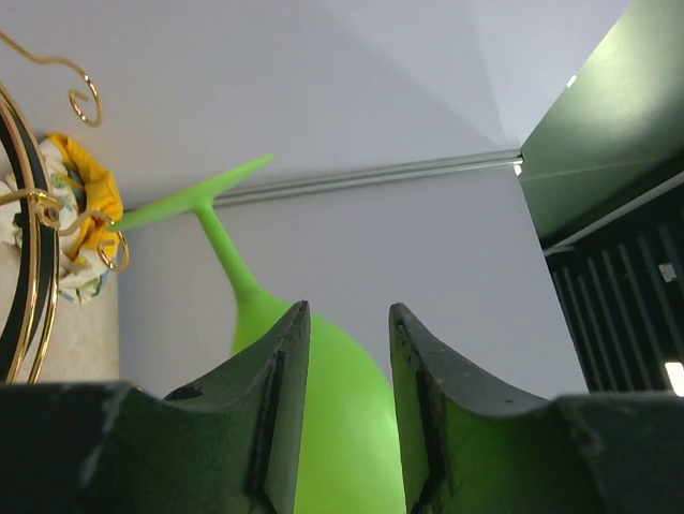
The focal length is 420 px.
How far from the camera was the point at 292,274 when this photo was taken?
36.82 inches

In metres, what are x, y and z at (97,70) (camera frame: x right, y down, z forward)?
(-0.338, -0.257, 0.576)

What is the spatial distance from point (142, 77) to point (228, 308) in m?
0.483

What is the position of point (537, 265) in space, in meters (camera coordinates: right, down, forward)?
(0.450, 0.020, 0.954)

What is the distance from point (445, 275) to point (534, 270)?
0.208 meters

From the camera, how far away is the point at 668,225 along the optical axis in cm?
205.0

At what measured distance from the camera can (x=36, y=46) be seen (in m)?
0.527

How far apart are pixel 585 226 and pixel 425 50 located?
7.152ft

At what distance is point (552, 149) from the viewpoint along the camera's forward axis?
142.7 cm

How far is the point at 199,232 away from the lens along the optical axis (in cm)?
95.9

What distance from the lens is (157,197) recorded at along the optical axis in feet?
3.113

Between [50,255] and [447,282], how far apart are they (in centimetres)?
82.2

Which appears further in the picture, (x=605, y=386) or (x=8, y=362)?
(x=605, y=386)

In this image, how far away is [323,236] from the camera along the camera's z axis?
963 millimetres

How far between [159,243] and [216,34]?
1.762 feet

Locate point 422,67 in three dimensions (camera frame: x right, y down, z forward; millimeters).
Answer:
(132, -310, 679)

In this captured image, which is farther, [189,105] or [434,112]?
[434,112]

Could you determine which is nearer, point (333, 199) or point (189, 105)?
point (189, 105)

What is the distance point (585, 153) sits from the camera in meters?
1.500

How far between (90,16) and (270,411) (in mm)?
600

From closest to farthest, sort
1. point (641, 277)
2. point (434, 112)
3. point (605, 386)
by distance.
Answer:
point (434, 112) → point (641, 277) → point (605, 386)

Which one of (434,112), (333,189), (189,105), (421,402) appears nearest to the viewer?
(421,402)

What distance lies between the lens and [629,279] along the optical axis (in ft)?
7.657
